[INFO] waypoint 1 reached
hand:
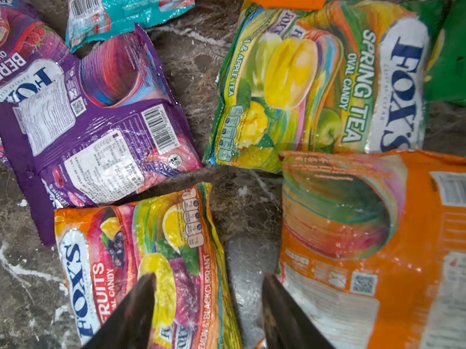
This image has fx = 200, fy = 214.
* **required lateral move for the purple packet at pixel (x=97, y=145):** Left
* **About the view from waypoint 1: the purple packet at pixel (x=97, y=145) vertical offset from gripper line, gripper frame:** Up: 3.5 centimeters
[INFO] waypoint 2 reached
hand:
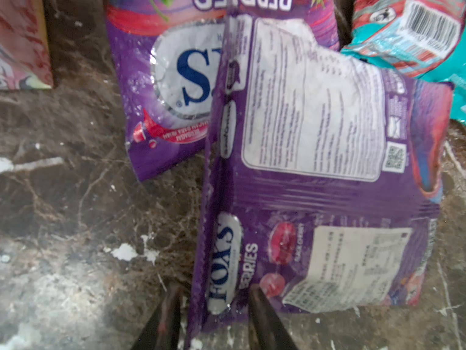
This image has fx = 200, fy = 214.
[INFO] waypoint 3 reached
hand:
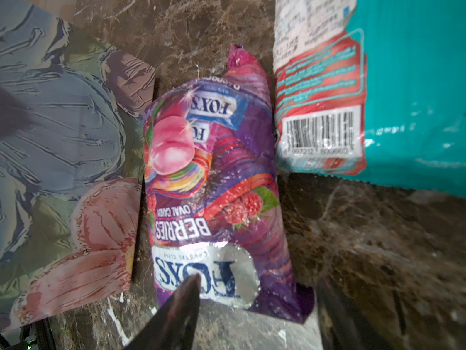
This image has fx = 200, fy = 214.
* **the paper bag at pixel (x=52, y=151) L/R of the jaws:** Left
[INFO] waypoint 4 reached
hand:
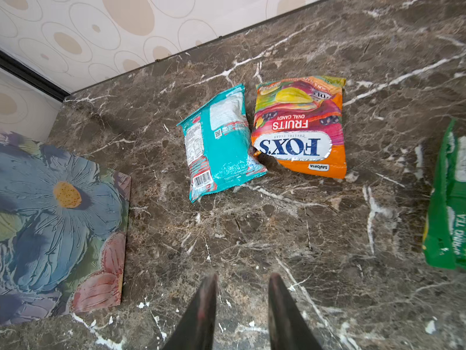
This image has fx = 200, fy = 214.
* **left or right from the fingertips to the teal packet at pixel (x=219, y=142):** Left
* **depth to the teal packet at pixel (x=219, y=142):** 28.8 centimeters
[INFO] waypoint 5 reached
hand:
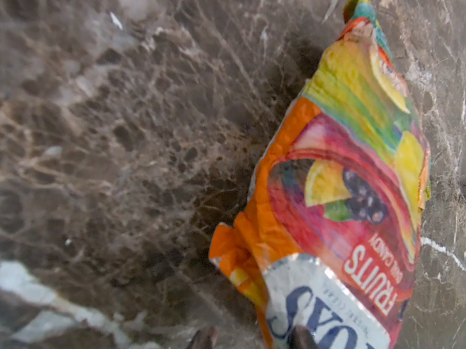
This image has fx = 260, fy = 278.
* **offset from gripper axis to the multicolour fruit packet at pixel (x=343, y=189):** Right: 3.2 centimeters / up: 4.9 centimeters
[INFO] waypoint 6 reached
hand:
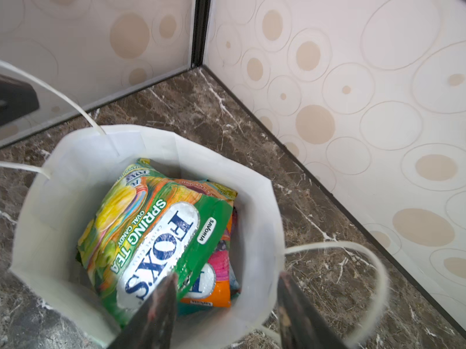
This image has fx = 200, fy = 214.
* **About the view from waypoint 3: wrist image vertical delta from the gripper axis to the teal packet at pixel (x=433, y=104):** Up: 7.8 centimeters
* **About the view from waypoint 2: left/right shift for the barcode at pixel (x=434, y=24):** Right: 12.4 centimeters
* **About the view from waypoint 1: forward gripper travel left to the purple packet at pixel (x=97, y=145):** 9.2 centimeters
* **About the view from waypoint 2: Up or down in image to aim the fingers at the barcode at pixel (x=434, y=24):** Up
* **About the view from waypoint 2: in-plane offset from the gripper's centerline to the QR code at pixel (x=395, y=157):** Right: 8.4 centimeters / up: 5.5 centimeters
